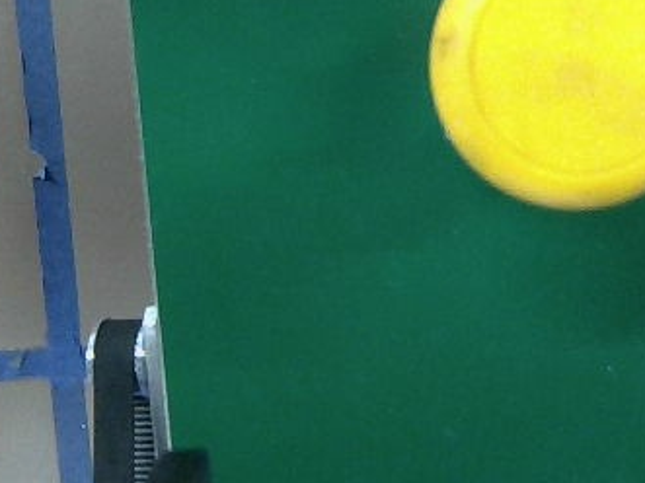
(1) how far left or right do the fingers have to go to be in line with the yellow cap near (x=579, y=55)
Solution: right by 17 millimetres
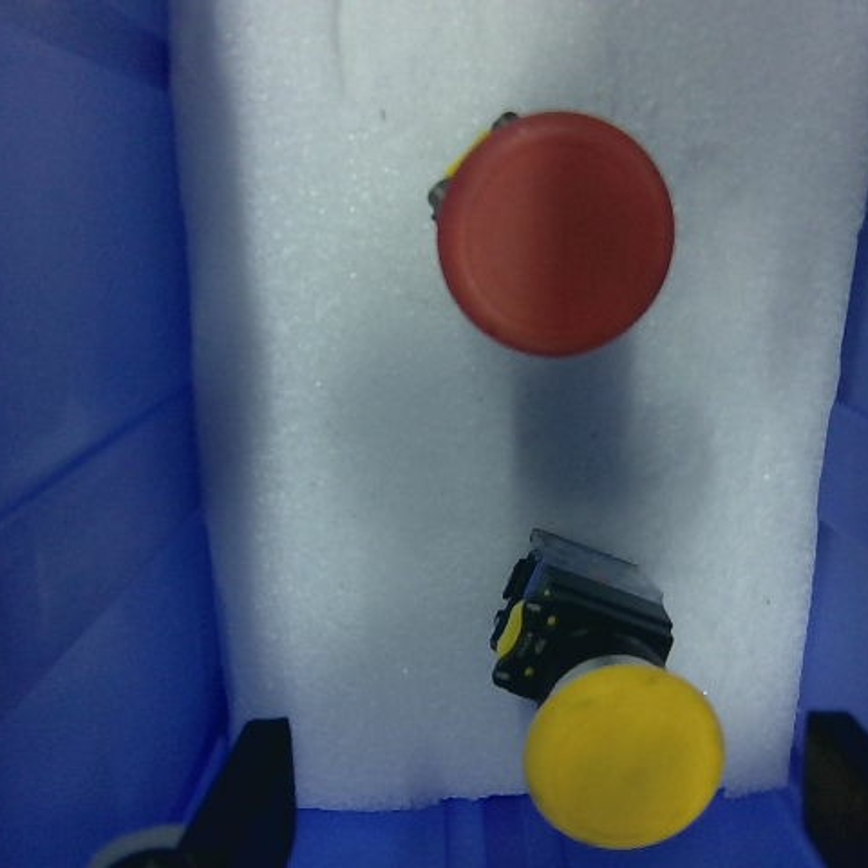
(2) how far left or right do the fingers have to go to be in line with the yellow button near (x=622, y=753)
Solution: right by 15 millimetres
